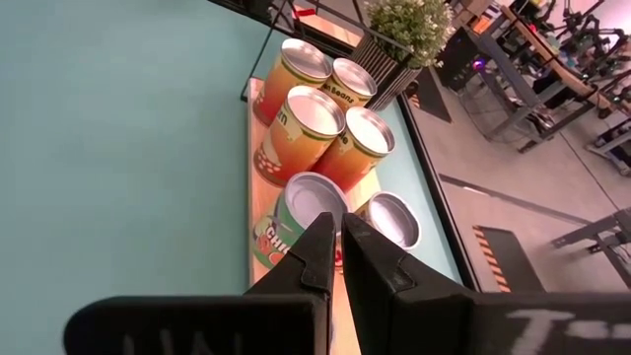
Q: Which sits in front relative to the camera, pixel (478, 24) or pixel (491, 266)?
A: pixel (491, 266)
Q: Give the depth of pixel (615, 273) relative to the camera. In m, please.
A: 2.62 m
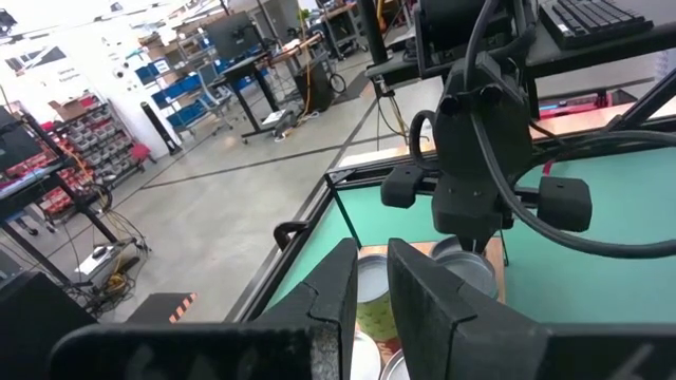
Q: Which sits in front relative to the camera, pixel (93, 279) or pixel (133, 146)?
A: pixel (93, 279)
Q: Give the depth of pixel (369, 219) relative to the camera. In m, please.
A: 0.64 m
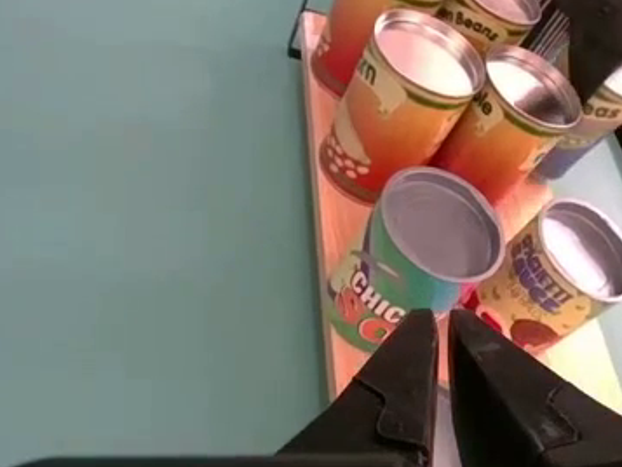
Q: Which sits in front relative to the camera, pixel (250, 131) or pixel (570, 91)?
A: pixel (570, 91)
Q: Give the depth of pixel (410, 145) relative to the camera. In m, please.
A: 0.32 m
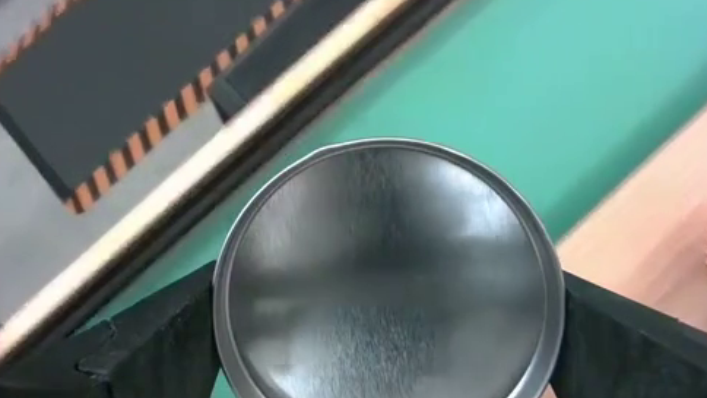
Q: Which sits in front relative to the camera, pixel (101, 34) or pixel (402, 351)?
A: pixel (402, 351)
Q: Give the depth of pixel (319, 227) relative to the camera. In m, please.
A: 0.10 m
